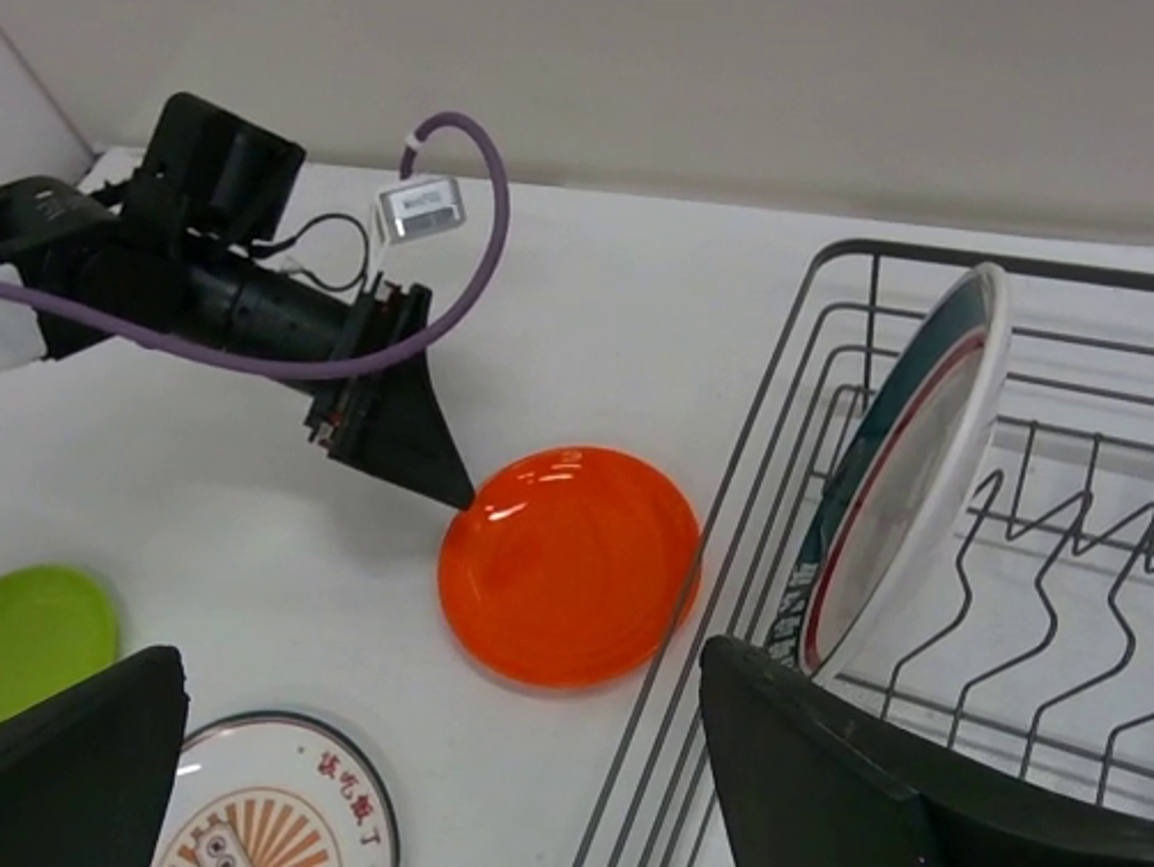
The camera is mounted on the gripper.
1. Distance of the rack from the lens? In cm, please. Just the number.
43.6
2. the orange plate at (564, 564), width
In cm, please. Just the number.
13.9
3. distance from camera to the orange plate at (564, 564)? In cm, please. Just the number.
52.5
4. What depth does the camera see the lime green plate at (37, 628) at? In cm, please. Just the number.
60.2
